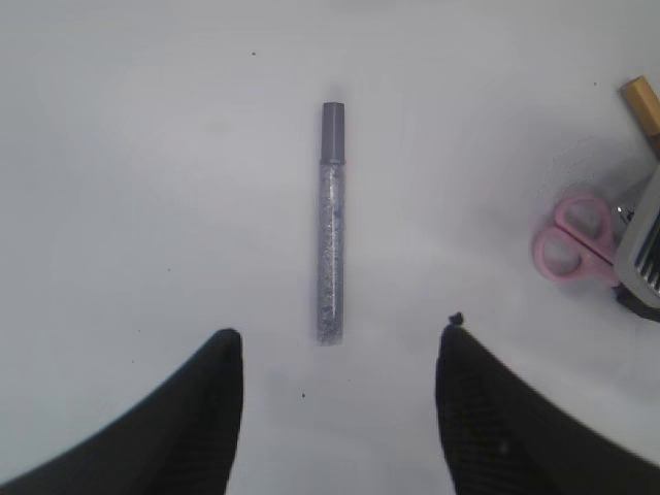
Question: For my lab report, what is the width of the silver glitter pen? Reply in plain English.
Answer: Around 0.5 inches across.

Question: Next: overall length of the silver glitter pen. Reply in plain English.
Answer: It comes to about 5.0 inches.

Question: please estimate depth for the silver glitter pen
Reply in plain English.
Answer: The camera is 10.4 inches from the silver glitter pen.

